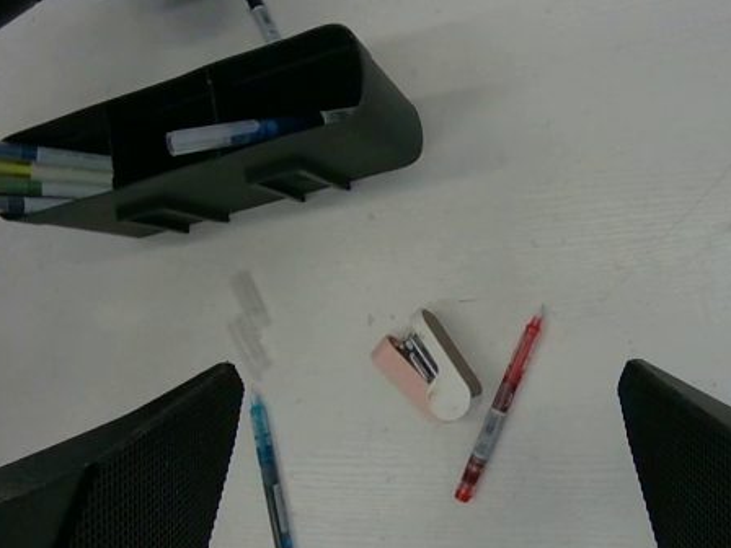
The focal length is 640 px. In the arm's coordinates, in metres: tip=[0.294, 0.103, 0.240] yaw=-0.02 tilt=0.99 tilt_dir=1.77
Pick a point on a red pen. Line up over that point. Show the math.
Red pen: pixel (506, 395)
Going straight down, the gripper lands at: (562, 346)
Error right in the picture ≈ -0.030 m
Error up in the picture ≈ -0.029 m
Picture right, in the arm's axes = (cos(yaw), sin(yaw)) = (cos(-0.02), sin(-0.02)) = (1.000, -0.020)
Picture up, in the arm's axes = (-sin(yaw), cos(yaw)) = (0.020, 1.000)
Move = error right × picture right + error up × picture up = -0.030 × (1.000, -0.020) + (-0.029) × (0.020, 1.000) = (-0.031, -0.028) m
Target = tip + move = (0.294, 0.103) + (-0.031, -0.028) = (0.263, 0.075) m
Length of the move = √((-0.031)² + (-0.028)²) = 0.042 m
Lined up before moving (within 0.02 m)? 0.042 ≥ 0.02, so no
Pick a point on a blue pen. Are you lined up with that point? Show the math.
Blue pen: pixel (258, 416)
Going straight down, the gripper lands at: (562, 346)
Error right in the picture ≈ -0.195 m
Error up in the picture ≈ -0.048 m
Picture right, in the arm's axes = (cos(yaw), sin(yaw)) = (cos(-0.02), sin(-0.02)) = (1.000, -0.020)
Picture up, in the arm's axes = (-sin(yaw), cos(yaw)) = (0.020, 1.000)
Move = error right × picture right + error up × picture up = -0.195 × (1.000, -0.020) + (-0.048) × (0.020, 1.000) = (-0.196, -0.044) m
Target = tip + move = (0.294, 0.103) + (-0.196, -0.044) = (0.098, 0.059) m
Length of the move = √((-0.196)² + (-0.044)²) = 0.201 m
Lined up (within 0.02 m)? 0.201 ≥ 0.02, so no
